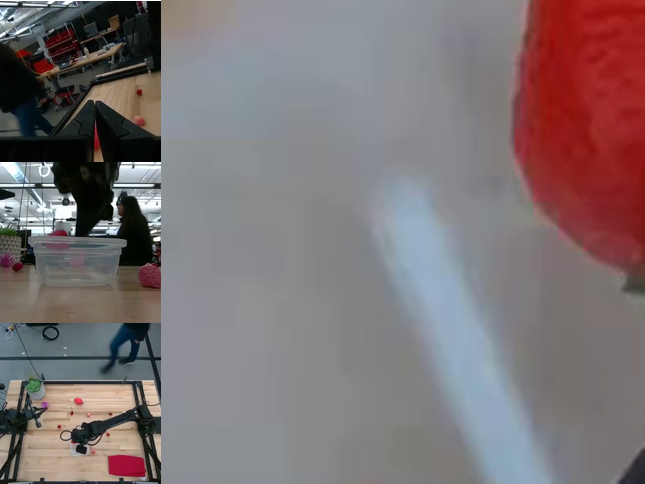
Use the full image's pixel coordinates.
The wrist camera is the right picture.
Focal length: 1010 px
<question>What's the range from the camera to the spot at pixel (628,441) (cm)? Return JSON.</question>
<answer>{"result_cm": 17.4}</answer>
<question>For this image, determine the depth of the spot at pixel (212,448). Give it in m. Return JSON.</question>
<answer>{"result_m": 0.204}</answer>
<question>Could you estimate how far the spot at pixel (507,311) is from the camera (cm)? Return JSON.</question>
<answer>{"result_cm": 18.1}</answer>
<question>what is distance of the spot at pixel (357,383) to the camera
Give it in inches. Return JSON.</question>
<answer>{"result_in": 7.6}</answer>
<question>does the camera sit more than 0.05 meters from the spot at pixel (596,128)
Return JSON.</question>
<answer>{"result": true}</answer>
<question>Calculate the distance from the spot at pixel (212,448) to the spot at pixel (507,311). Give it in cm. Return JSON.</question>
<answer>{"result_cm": 6.3}</answer>
